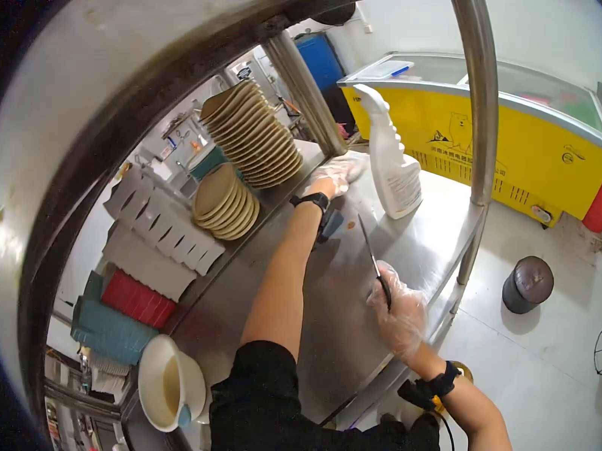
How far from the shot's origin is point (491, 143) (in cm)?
25.6

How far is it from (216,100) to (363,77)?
1224mm

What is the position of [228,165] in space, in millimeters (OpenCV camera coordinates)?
(-227, -183, 676)

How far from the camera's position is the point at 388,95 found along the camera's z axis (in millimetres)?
1428

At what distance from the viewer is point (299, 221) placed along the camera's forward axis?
37.4 cm

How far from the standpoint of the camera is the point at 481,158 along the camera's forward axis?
286 millimetres

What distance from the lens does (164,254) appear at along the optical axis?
0.558m

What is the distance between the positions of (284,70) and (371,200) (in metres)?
0.402

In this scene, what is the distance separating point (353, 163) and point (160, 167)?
216.6 centimetres

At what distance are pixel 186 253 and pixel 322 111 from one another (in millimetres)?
530

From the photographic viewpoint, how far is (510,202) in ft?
3.526

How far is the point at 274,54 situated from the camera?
0.464 meters

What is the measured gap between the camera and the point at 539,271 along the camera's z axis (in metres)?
0.684

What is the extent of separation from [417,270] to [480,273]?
1147 mm

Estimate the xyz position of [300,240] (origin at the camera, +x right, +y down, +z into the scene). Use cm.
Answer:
(0.0, 2.4, 35.8)

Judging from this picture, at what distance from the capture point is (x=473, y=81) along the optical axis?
7.94 inches

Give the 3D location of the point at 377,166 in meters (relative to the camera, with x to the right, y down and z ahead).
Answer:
(0.123, -0.098, 0.352)
